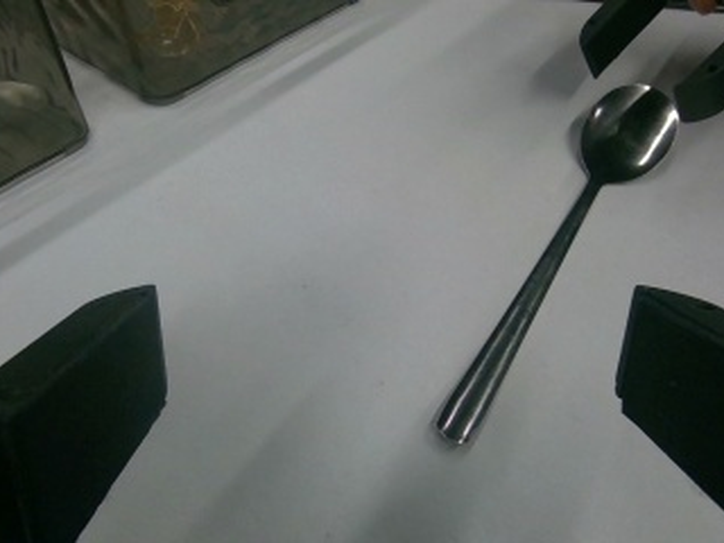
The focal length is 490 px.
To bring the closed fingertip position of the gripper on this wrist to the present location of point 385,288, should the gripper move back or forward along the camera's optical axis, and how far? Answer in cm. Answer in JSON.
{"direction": "forward", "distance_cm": 5.1}

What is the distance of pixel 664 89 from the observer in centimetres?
26.1

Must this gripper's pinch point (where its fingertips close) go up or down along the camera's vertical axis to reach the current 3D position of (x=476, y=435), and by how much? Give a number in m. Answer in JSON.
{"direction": "down", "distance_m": 0.039}

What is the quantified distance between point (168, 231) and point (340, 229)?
0.060 metres

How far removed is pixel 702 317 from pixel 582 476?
8.0 cm

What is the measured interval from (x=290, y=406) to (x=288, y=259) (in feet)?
0.170

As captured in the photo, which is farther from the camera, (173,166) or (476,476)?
(173,166)

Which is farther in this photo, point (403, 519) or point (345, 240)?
point (345, 240)

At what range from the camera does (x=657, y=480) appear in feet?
0.453

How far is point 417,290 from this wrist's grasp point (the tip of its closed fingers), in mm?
53

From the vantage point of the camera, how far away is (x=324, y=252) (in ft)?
0.560

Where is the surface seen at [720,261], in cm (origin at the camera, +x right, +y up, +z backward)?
(13.8, 0.4, -19.2)

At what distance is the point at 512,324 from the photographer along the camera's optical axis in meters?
0.162

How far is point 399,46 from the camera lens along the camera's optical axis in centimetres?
25.7

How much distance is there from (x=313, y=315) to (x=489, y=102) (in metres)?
0.146

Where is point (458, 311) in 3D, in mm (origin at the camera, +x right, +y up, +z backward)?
(32, -13, -163)

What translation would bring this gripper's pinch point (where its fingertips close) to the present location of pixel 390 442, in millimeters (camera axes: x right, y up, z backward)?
(2, -39, -21)

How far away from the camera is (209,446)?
12.8 cm

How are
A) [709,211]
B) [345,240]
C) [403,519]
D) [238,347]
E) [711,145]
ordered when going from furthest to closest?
[711,145], [709,211], [345,240], [238,347], [403,519]

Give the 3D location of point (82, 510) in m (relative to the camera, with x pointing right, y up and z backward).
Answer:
(-0.038, -0.032, -0.064)

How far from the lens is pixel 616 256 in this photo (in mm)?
186

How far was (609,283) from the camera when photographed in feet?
0.584

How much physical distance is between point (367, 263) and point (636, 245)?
0.106m

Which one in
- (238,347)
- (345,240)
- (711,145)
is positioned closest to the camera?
(238,347)

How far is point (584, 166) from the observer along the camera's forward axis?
215 millimetres

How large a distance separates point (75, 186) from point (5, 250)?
0.033m

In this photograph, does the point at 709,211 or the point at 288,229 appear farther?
the point at 709,211
